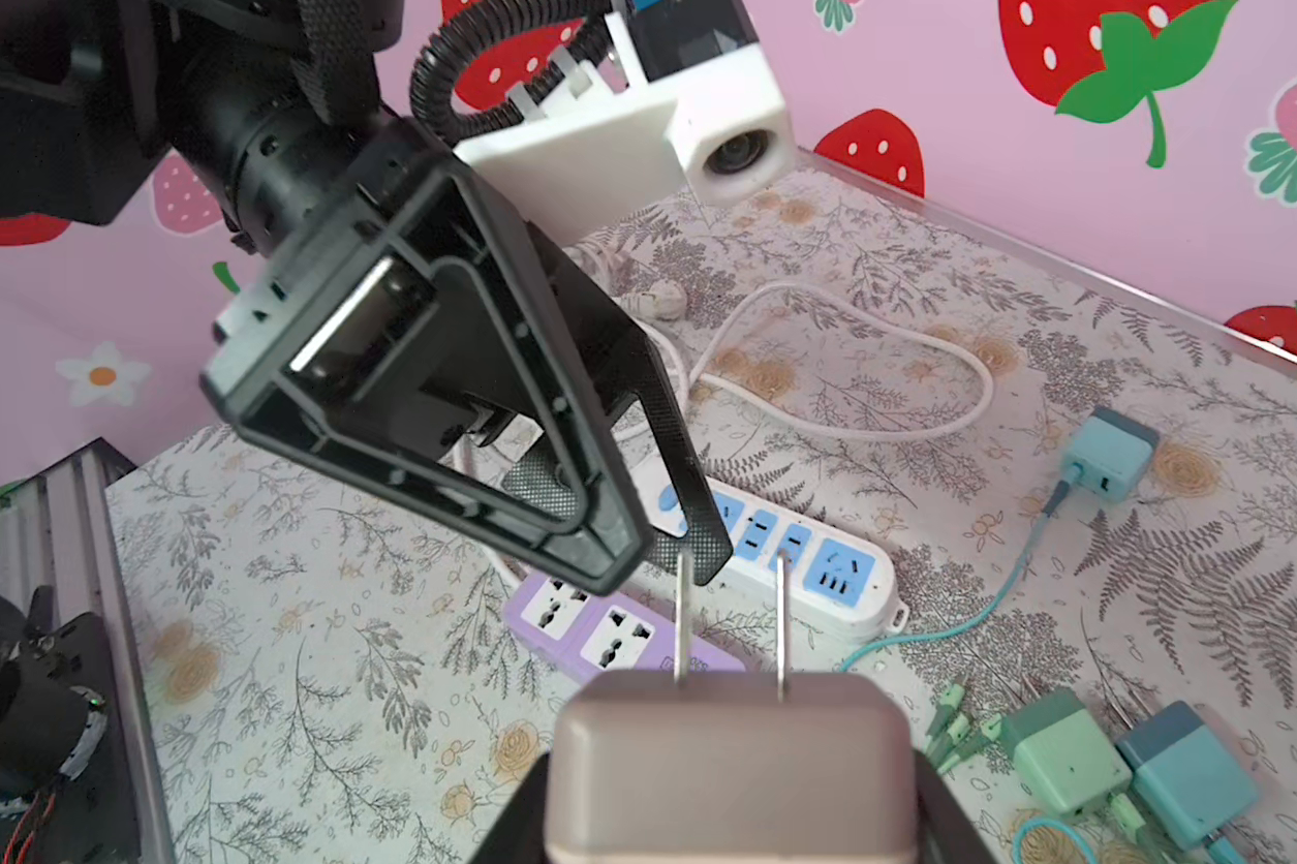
The breadth of the plug at (1071,766) is about 4.4 cm.
In the comparison between the white power strip at (843,573) and the plug at (1071,766), the closer to the camera is the plug.
